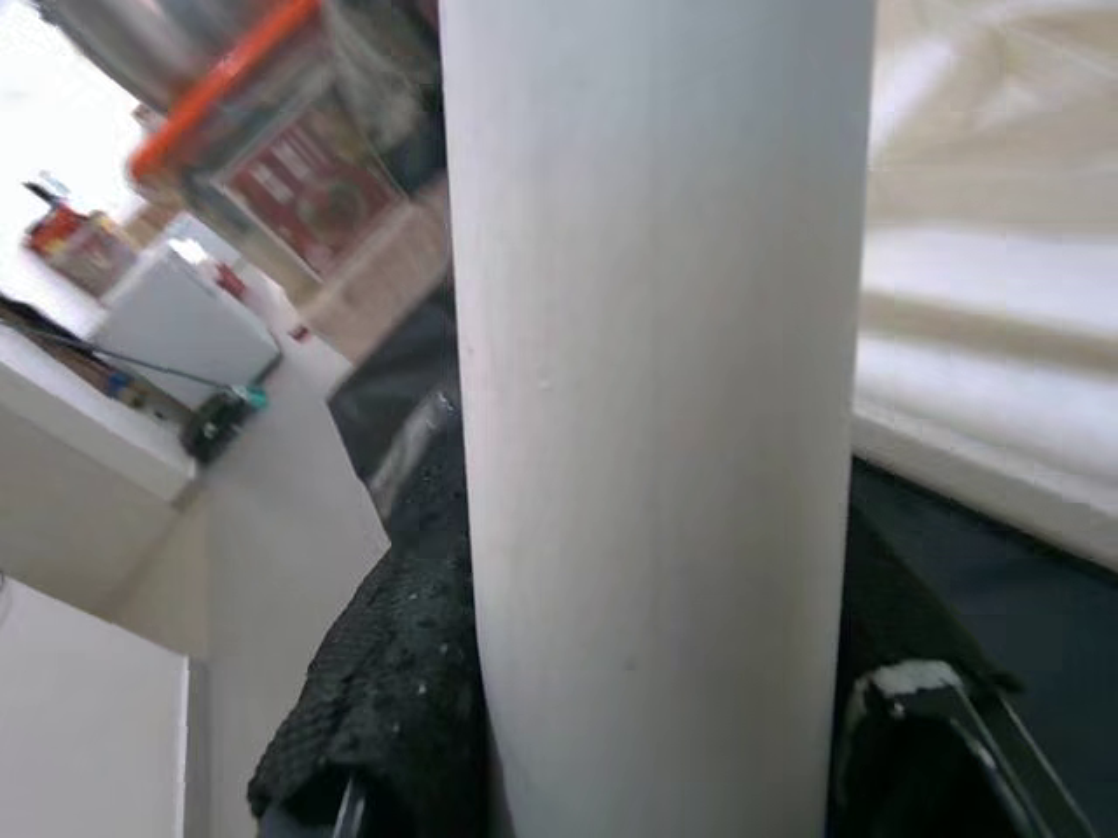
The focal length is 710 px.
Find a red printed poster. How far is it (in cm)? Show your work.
Position in the image: (311, 182)
Edge pixels: (267, 229), (368, 146)
Apparent size = sqrt((368 - 267)^2 + (229 - 146)^2) = 131 px
Actual size: about 17.2 cm
Distance from the camera = focal length * actual size / apparent size = 710 * 17.2 / 131 = 93.2 cm
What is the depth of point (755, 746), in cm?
5.6
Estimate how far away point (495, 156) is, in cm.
5.6
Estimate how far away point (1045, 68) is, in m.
0.32
